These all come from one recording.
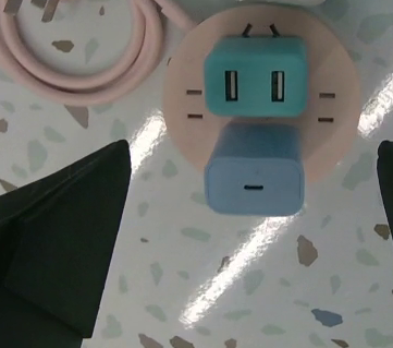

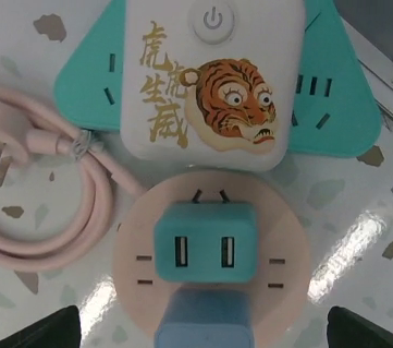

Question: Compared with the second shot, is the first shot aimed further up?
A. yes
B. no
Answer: B. no

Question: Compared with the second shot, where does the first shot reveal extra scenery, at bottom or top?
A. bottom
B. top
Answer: A. bottom

